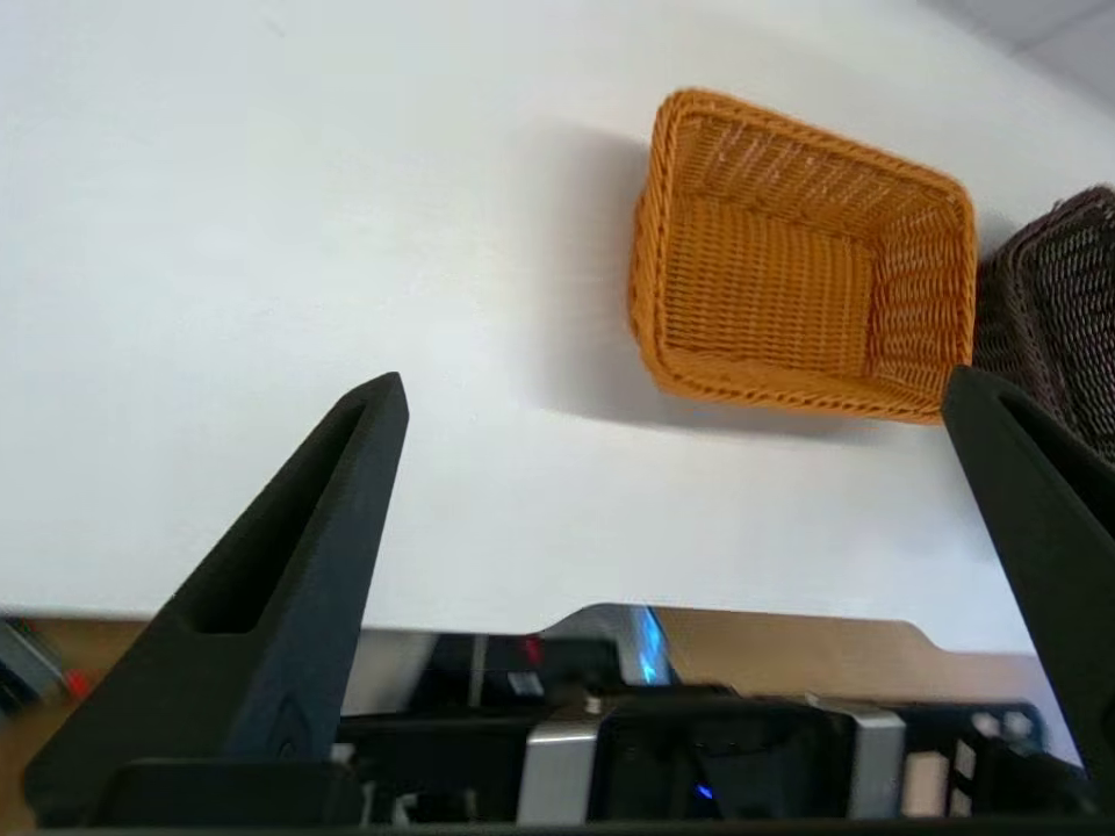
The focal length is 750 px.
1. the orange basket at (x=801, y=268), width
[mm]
about 196 mm
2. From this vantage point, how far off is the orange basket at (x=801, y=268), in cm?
about 62 cm
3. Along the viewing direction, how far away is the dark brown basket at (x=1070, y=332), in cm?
about 72 cm
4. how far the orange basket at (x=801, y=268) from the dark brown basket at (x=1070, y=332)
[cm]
about 30 cm
